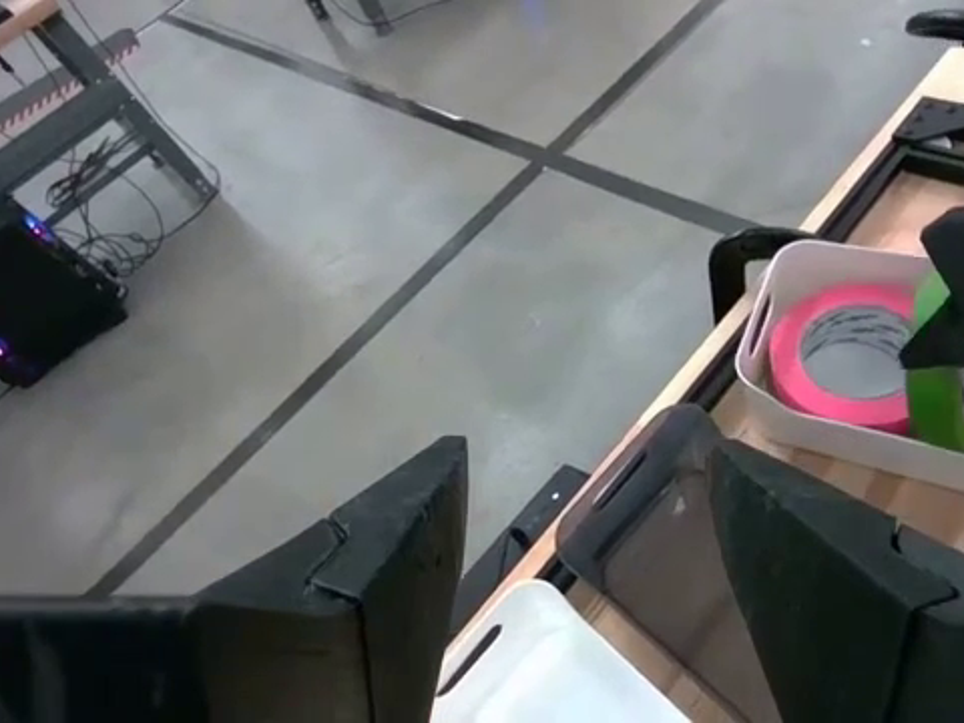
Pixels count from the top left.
In gripper-forward terms, how far away is the bright green tape roll from the tips? Use a full sentence.
Ignoring sideways offset, the bright green tape roll is ahead of the fingertips along the approach axis by 27 cm.
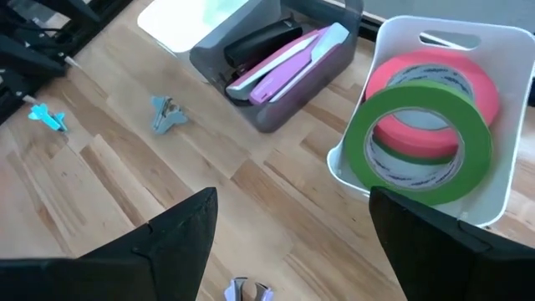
In gripper-forward terms, how far away is the white bin near (504, 53) from the tips? Use a full sentence.
Ignoring sideways offset, the white bin near (504, 53) is ahead of the fingertips along the approach axis by 18 cm.
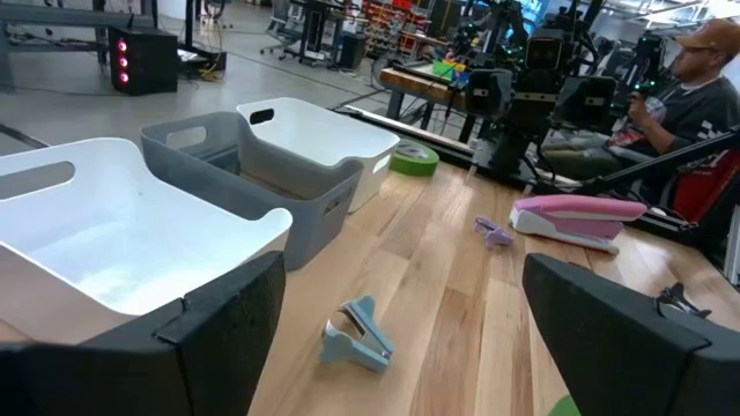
In gripper-forward terms, how far away is the pale blue staple remover from the tips? Use a full sentence.
Ignoring sideways offset, the pale blue staple remover is ahead of the fingertips along the approach axis by 12 cm.
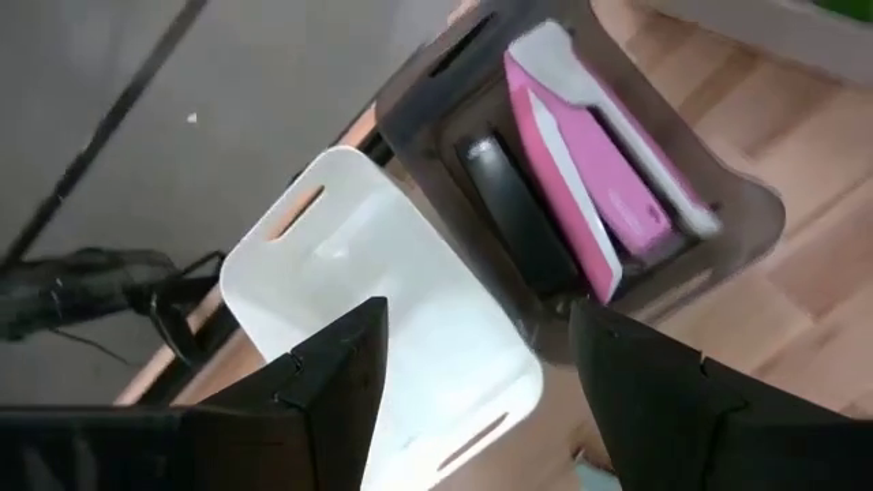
In gripper-forward terms, how far away is the white bin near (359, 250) from the tips? Use a full sentence.
Ignoring sideways offset, the white bin is ahead of the fingertips along the approach axis by 24 cm.
